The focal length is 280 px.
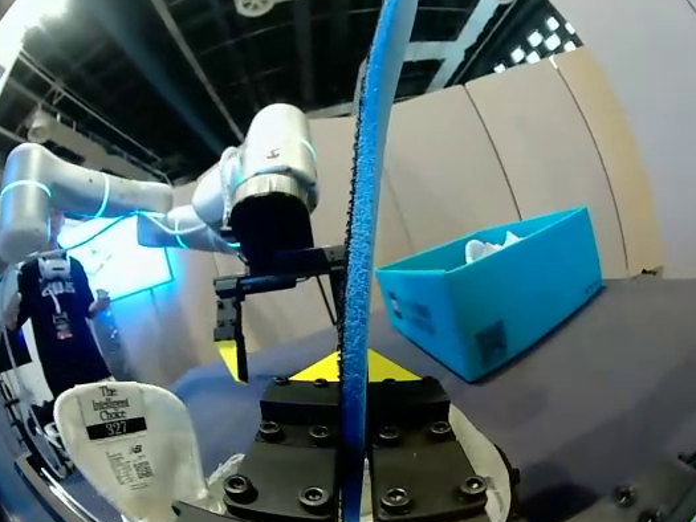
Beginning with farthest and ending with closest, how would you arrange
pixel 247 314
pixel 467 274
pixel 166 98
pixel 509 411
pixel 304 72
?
pixel 304 72
pixel 166 98
pixel 247 314
pixel 467 274
pixel 509 411

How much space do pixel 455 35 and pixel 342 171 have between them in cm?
418.5

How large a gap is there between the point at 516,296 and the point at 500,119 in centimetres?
186.5

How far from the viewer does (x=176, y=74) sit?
3036 mm

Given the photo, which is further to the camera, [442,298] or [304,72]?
[304,72]

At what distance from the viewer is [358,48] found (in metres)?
3.755

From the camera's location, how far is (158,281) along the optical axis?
1.688 m

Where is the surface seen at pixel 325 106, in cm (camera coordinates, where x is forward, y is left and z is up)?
(500.4, 47.5, 309.8)

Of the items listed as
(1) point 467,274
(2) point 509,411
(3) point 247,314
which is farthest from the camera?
(3) point 247,314

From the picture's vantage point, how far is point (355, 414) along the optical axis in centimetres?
6.9

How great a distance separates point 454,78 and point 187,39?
468.0 cm

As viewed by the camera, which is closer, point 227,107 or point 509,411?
point 509,411

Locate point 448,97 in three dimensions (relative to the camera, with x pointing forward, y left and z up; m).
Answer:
(1.673, -0.723, 1.179)

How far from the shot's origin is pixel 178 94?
335.2 centimetres

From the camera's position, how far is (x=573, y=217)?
1.016 ft

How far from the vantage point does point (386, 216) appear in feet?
5.896

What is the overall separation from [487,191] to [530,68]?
1.096 m

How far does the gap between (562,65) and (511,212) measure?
1325mm

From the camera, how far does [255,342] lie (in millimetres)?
1796

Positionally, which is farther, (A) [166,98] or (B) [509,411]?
(A) [166,98]

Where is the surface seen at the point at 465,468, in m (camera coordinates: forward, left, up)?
(0.051, -0.029, -0.052)

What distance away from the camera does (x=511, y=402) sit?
0.218 meters

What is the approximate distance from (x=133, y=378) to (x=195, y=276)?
3.795 ft
